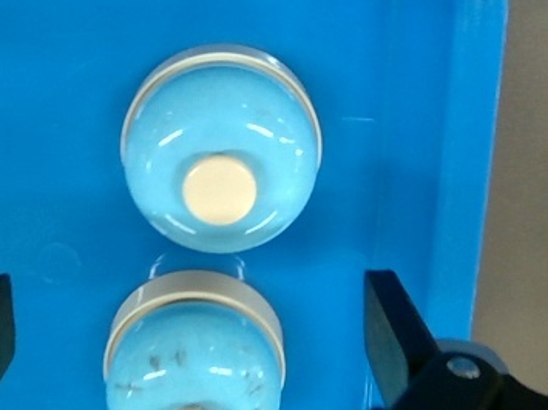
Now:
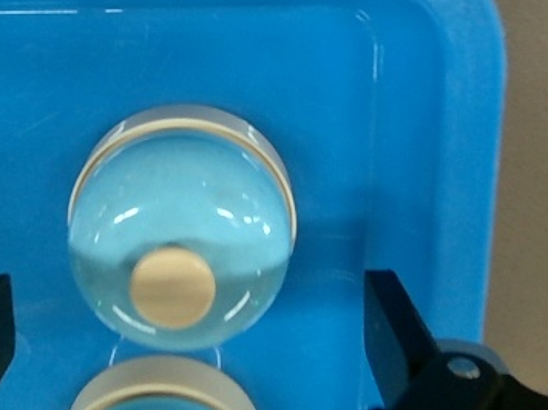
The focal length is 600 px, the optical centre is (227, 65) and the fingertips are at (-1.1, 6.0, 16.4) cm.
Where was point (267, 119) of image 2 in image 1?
[296, 59]
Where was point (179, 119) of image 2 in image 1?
[220, 53]
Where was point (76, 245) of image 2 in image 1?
[132, 161]
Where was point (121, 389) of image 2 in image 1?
[159, 297]
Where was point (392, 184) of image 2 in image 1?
[402, 139]
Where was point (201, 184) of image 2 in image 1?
[242, 106]
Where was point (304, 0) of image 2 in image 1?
out of view
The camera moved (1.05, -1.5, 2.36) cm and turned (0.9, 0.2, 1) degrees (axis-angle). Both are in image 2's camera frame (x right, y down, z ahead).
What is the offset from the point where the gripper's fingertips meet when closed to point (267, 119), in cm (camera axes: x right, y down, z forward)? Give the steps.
Match in image 1: (296, 59)
Lens distortion: small
Corrected for the turn = (296, 59) rotated by (-0.9, -0.2, -1) degrees = (294, 67)
Shift in y = 67 - 119 = -52 px
Pixels from centre = 67 - 65 = 2 px
Depth = (focal length · move down - pixels from centre · move ahead) / shift = (600 · (-1.5) - 2 · 2.36) / (-52) = (-900 - 4.72) / (-52) = -904.72 / (-52) = 17.4 cm
Right of the camera = (x - centre x) · depth / focal length = (267 - 227) · 17.4 / 600 = 1.2 cm
Down from the camera = (y - centre y) · depth / focal length = (119 - 65) · 17.4 / 600 = 1.6 cm
From the fingertips = (right, down, depth) - fingertips = (1.2, 1.6, 17.4) - (-1.1, 6.0, 16.4) = (2.3, -4.4, 1.0) cm
Would the fingertips close on that exact spot? no
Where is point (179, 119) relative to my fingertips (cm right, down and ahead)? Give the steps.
Match in image 1: (220, 53)
Lens distortion: small
Corrected for the turn = (220, 53) rotated by (-0.9, -0.2, -1) degrees = (218, 63)
Shift in y = 63 - 119 = -56 px
Pixels from centre = 63 - 65 = -2 px
Depth = (focal length · move down - pixels from centre · move ahead) / shift = (600 · (-1.5) - (-2) · 2.36) / (-56) = (-900 - (-4.72)) / (-56) = -895.28 / (-56) = 16.0 cm
Right of the camera = (x - centre x) · depth / focal length = (179 - 227) · 16.0 / 600 = -1.3 cm
Down from the camera = (y - centre y) · depth / focal length = (119 - 65) · 16.0 / 600 = 1.4 cm
From the fingertips = (right, down, depth) - fingertips = (-1.3, 1.4, 16.0) - (-1.1, 6.0, 16.4) = (-0.2, -4.6, -0.4) cm
Would the fingertips close on that exact spot? no
